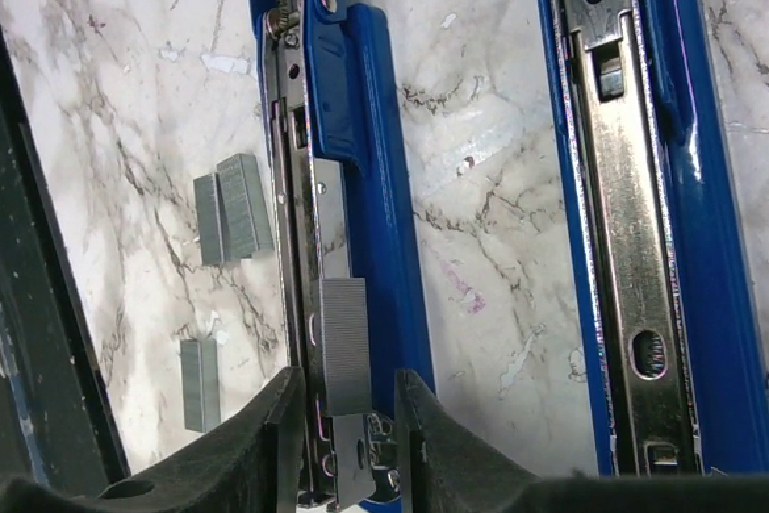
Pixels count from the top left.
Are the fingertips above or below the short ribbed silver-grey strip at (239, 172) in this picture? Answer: Below
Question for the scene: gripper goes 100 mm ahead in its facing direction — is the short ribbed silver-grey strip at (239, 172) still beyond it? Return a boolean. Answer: False
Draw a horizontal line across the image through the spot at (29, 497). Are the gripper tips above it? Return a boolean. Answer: True
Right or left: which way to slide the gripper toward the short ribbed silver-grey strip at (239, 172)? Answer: Left
